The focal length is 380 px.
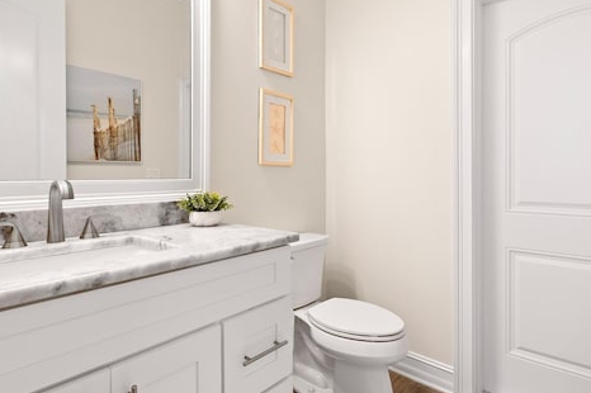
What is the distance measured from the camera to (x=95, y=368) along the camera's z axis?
82 cm

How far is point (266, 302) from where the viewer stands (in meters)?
1.21

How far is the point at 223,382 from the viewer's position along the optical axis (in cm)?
108

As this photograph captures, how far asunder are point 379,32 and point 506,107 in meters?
0.80

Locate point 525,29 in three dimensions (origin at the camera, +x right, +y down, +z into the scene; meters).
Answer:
(1.06, -0.77, 1.66)

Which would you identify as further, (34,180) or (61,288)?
(34,180)

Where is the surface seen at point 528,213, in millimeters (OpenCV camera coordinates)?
(1070, 76, 1709)

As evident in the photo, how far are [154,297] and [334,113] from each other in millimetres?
1692

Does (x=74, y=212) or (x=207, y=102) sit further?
(x=207, y=102)

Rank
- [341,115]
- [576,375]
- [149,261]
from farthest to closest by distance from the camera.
[341,115]
[576,375]
[149,261]

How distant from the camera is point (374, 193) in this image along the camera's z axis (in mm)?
2149

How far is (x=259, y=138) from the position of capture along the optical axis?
1.91 meters

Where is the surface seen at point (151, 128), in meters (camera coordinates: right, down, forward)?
(-0.57, -0.27, 1.51)

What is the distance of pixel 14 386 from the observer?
71cm

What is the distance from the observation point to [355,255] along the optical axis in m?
2.27

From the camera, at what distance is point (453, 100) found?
5.80 feet

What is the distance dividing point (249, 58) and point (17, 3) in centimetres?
94

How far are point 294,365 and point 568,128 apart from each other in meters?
1.68

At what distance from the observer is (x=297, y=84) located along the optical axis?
7.01ft

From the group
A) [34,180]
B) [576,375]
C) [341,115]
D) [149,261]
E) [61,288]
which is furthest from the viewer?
[341,115]

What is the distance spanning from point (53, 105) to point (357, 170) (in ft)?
4.99

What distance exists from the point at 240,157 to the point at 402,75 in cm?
97

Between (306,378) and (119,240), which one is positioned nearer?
(119,240)
